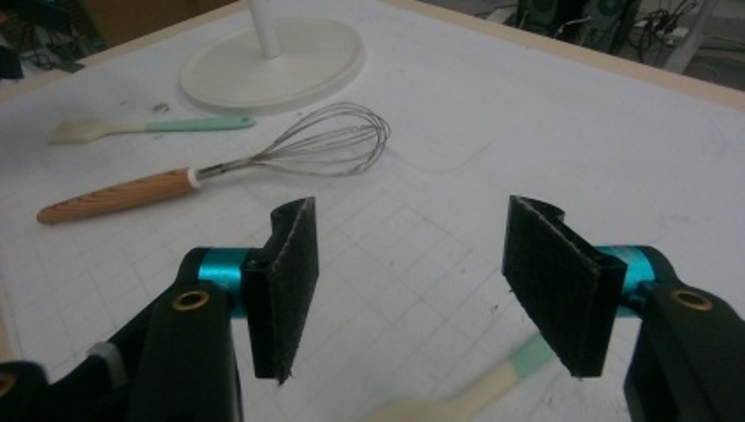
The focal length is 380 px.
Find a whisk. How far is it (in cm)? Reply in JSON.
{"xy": [332, 145], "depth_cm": 33.0}
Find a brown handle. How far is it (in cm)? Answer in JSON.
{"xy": [171, 183], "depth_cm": 28.4}
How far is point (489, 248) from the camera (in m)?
0.243
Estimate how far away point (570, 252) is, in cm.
7.4
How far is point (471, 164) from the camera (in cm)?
29.8
